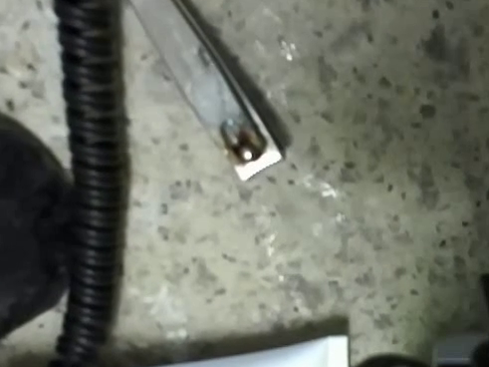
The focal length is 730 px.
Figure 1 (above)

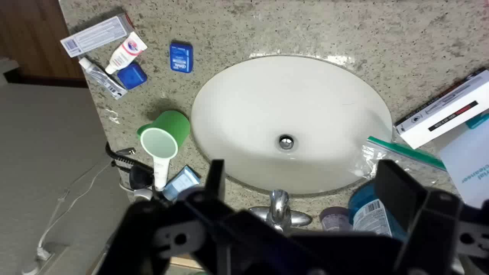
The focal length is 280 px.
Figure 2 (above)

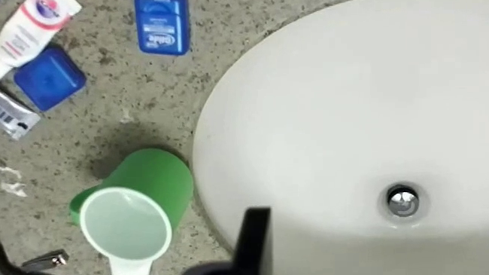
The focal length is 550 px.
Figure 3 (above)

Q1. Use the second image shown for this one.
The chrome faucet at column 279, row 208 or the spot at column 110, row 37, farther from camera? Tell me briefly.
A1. The more distant is the chrome faucet at column 279, row 208.

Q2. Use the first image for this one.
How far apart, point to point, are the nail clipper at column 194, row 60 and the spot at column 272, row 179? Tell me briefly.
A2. Around 0.036 m, point to point.

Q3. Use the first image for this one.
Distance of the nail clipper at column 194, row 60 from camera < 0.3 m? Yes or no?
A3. Yes.

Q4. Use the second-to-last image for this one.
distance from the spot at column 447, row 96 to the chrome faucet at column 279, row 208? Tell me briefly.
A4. 0.368 m

